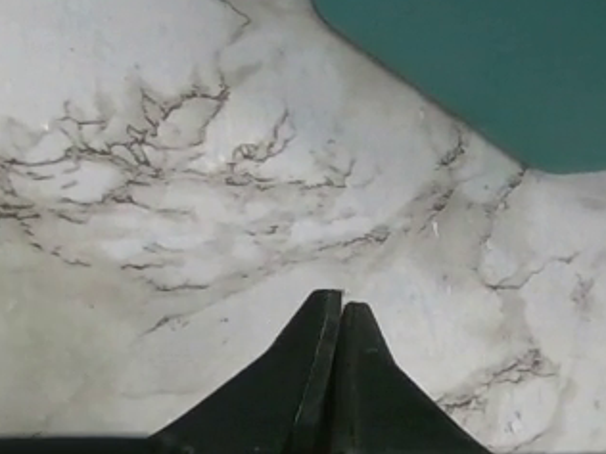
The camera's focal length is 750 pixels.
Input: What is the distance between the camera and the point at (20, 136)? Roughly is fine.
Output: Approximately 0.24 m.
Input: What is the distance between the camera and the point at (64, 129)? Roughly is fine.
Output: Approximately 0.25 m.
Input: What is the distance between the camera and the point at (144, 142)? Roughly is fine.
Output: Approximately 0.26 m.
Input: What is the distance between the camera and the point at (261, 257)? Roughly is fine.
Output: Approximately 0.27 m.
